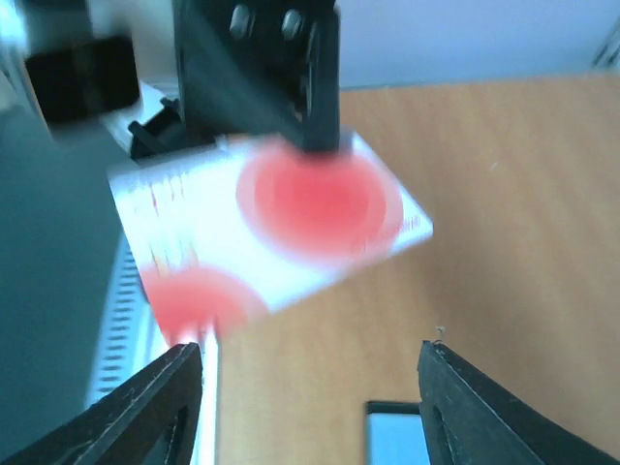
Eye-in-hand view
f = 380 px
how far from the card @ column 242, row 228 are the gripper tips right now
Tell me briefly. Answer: 0.041 meters from the fingertips.
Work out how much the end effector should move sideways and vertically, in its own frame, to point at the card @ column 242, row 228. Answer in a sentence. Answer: Shift 0.019 meters to the left and 0.025 meters up.
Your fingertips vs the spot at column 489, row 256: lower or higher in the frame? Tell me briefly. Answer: The fingertips are lower in the frame.
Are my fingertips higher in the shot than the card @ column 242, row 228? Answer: No.
